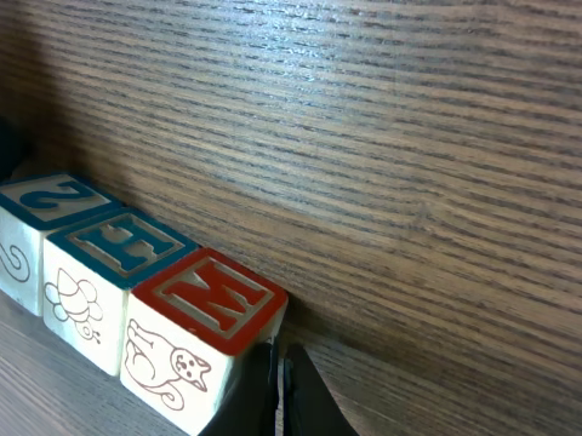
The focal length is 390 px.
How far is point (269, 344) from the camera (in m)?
0.088
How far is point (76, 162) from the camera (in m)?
0.130
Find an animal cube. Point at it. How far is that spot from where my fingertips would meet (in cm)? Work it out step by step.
Where the fingertips would meet: pixel (279, 360), depth ≈ 9.5 cm
Animal cube: pixel (206, 308), depth ≈ 9.4 cm
Forward = object depth - fingertip depth = 9.4 - 9.5 = -0.1 cm
Right of the fingertips ≈ -1.7 cm
Down from the fingertips ≈ -1.3 cm
Straight-line distance = sqrt(forward^2 + right^2 + down^2) = sqrt((-0.1)^2 + (-1.7)^2 + (-1.3)^2) = 2.1 cm
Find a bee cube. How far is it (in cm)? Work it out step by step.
Position in the image: (112, 250)
Edge pixels: (62, 337), (141, 212)
Size in the image = sqrt((141 - 62)^2 + (337 - 212)^2) = 148 px
Physical size ≈ 4.1 cm
Depth = focal length * physical size / size in the image = 390 * 4.1 / 148 = 10.8 cm
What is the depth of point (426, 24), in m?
0.073
